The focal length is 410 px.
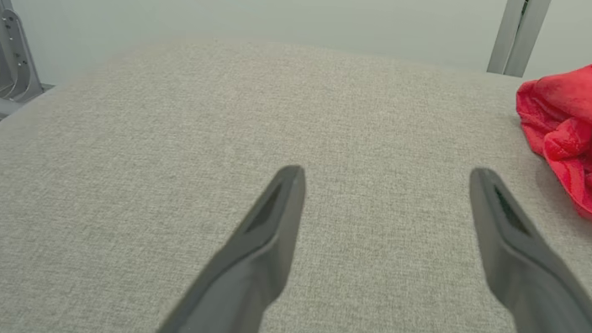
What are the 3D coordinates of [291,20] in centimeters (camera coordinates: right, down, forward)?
(-0.6, -28.3, 80.0)

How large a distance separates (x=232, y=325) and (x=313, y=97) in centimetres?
31.8

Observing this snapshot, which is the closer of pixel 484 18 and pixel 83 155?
pixel 83 155

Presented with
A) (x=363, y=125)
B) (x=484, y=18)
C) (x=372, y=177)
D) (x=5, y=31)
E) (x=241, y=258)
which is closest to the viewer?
(x=241, y=258)

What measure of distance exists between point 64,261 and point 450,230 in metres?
0.215

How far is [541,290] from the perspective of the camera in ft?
0.207

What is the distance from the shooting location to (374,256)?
23.2cm

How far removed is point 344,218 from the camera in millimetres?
254

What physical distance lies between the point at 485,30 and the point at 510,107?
1.381 feet

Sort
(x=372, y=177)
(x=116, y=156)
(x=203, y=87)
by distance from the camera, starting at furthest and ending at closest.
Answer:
(x=203, y=87), (x=116, y=156), (x=372, y=177)

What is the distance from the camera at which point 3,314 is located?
0.709ft

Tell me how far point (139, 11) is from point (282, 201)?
0.890 meters

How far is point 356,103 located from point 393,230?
156 mm

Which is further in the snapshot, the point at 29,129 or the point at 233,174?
the point at 29,129

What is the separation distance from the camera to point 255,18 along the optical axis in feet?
2.680

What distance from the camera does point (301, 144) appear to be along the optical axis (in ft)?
1.028

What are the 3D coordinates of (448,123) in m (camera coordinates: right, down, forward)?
(0.133, -0.038, 0.340)

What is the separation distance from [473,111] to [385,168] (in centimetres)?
13.4

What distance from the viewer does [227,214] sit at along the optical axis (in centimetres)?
25.9

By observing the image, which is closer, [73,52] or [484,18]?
[484,18]

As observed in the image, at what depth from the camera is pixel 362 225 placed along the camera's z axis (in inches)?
9.81

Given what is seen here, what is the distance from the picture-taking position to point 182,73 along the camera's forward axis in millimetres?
419

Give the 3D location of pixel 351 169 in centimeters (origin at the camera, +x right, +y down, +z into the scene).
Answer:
(4.0, 0.2, 29.0)
